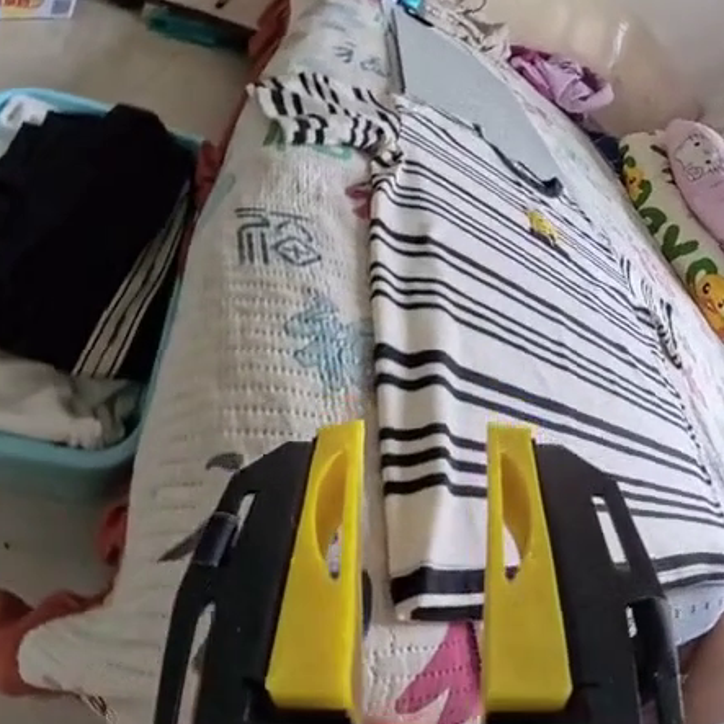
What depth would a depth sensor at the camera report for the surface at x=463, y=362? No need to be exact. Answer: approx. 13 in
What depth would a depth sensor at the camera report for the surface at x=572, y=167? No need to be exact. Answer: approx. 44 in
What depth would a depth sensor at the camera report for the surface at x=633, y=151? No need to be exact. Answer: approx. 62 in
